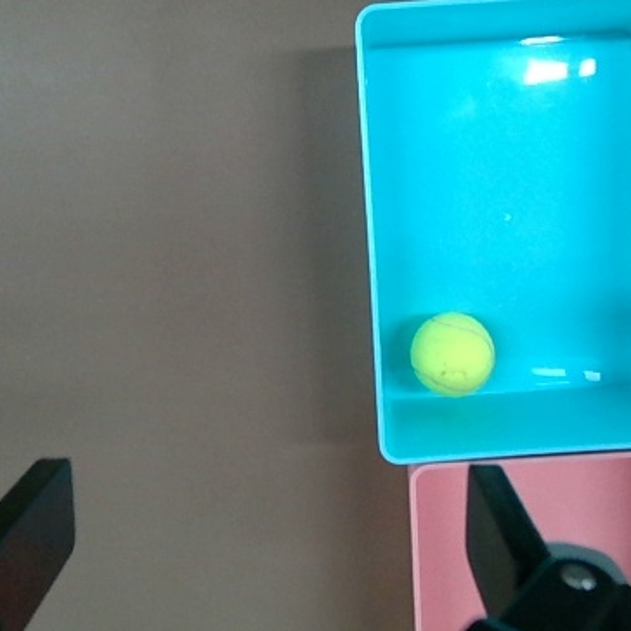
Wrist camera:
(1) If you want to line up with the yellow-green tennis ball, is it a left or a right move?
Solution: right
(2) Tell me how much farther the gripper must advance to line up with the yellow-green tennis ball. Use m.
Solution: 0.341m
